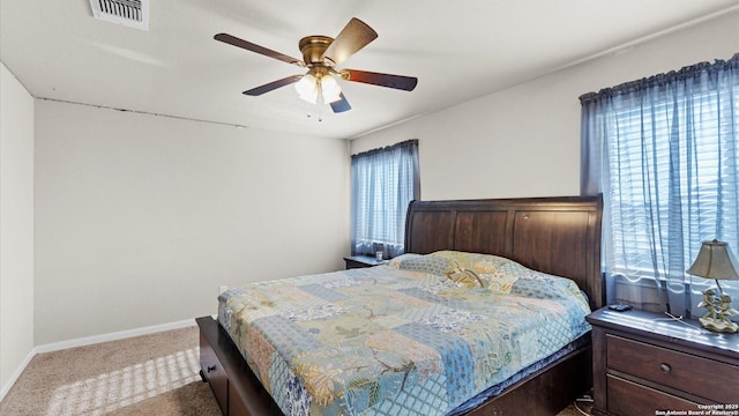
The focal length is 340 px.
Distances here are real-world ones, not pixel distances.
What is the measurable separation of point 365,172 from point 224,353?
3317mm

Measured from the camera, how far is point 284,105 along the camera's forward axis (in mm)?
3650

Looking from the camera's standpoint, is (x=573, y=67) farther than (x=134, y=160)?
No

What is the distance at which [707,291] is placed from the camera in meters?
1.88

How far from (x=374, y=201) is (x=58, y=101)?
3624mm

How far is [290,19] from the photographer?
6.64ft

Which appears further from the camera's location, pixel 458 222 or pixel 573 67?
pixel 458 222

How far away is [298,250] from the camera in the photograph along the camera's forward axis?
4.92 m

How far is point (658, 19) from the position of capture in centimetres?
206

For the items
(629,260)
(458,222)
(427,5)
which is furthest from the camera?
(458,222)

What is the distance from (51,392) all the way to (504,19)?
412 cm

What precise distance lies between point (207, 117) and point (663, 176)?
171 inches

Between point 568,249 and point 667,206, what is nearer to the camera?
point 667,206

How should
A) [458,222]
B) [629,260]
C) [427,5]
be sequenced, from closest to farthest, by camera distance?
[427,5] < [629,260] < [458,222]

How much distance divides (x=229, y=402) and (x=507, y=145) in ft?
9.85

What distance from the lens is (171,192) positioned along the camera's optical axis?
397cm

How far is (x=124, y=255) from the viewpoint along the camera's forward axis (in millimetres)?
3709

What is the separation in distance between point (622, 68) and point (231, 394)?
11.0 ft

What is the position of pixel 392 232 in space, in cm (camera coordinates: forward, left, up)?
(454, -30, -33)

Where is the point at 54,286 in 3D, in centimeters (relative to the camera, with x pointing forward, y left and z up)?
(337, 313, -77)

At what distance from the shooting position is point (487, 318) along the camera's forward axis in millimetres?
1948

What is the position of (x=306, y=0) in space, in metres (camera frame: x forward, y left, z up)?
(1.86, 0.34, 1.13)

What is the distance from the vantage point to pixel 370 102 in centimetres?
358
